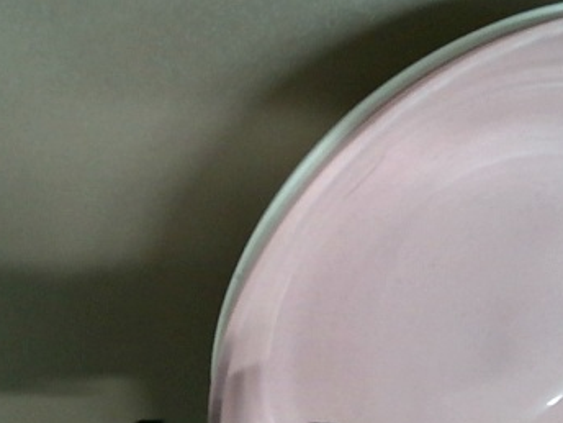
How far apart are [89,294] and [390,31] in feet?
0.352

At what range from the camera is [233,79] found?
0.526 ft

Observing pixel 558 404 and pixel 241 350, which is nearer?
pixel 241 350

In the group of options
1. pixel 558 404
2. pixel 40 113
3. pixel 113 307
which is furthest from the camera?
pixel 558 404

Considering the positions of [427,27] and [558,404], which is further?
[558,404]

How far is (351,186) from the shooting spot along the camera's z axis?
16.2cm

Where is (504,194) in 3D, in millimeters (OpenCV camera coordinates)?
(61, -5, 175)

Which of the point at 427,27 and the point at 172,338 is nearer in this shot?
the point at 427,27

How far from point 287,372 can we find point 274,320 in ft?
0.061

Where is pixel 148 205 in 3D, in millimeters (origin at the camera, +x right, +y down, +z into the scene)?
(-36, -1, 169)

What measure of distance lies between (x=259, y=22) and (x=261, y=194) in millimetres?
45

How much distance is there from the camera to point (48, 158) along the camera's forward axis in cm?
15.8

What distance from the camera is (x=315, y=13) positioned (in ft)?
0.519

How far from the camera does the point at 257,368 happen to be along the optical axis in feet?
0.577

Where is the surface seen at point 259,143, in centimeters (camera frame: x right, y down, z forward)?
(-0.6, -1.8, 16.9)

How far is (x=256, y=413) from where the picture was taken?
18.0 cm

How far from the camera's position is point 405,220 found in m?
0.171

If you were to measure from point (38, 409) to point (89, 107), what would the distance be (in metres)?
0.095

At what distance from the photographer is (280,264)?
0.539ft

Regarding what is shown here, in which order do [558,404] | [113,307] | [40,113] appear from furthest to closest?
1. [558,404]
2. [113,307]
3. [40,113]

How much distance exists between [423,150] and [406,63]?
0.024 metres

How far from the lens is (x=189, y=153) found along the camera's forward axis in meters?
0.166

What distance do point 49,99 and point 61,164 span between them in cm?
1.7
